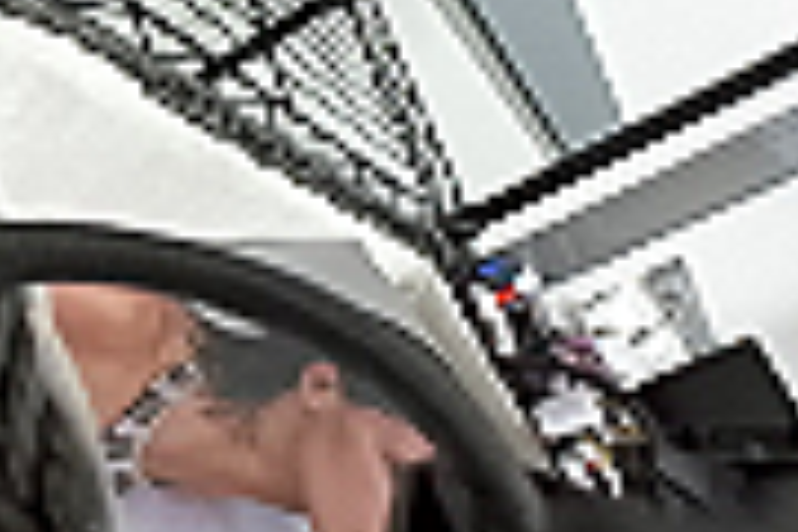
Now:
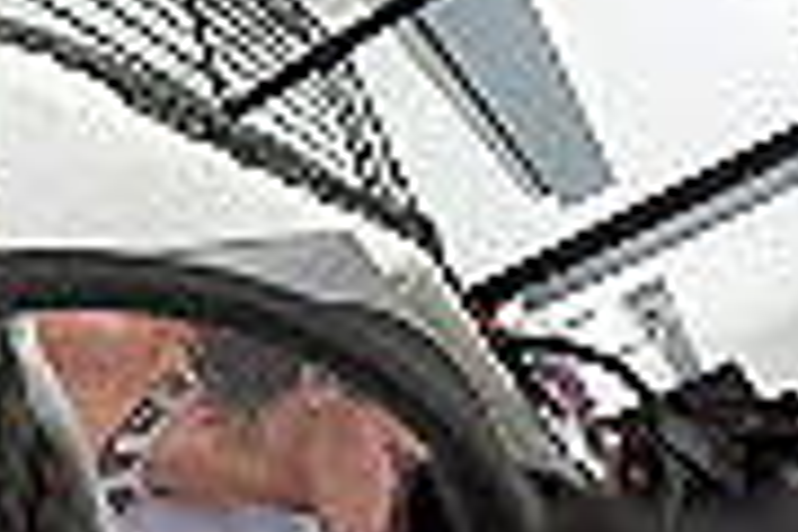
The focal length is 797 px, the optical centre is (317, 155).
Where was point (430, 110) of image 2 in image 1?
[450, 60]
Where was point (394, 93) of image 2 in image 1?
[415, 39]
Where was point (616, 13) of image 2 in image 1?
out of view
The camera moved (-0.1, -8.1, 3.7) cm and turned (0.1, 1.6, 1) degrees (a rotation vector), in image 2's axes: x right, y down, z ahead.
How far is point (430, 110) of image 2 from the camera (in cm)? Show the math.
Match in image 1: (450, 60)
Lens distortion: small
With the camera's turn undone = (450, 60) rotated by (-0.1, -1.6, -1) degrees = (426, 60)
Parallax in y = 60 - 110 = -50 px
Pixels from centre = 60 - 155 = -95 px
Depth = (focal length × move down - pixels from centre × move ahead) / parallax = (797 × (-8.1) - (-95) × 3.7) / (-50) = (-6455.7 - (-351.5)) / (-50) = -6104.2 / (-50) = 122.1 cm
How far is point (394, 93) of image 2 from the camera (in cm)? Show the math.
Match in image 1: (415, 39)
Lens distortion: small
With the camera's turn undone = (415, 39) rotated by (-0.1, -1.6, -1) degrees = (390, 39)
Parallax in y = 39 - 93 = -54 px
Pixels from centre = 39 - 155 = -116 px
Depth = (focal length × move down - pixels from centre × move ahead) / parallax = (797 × (-8.1) - (-116) × 3.7) / (-54) = (-6455.7 - (-429.2)) / (-54) = -6026.5 / (-54) = 111.6 cm
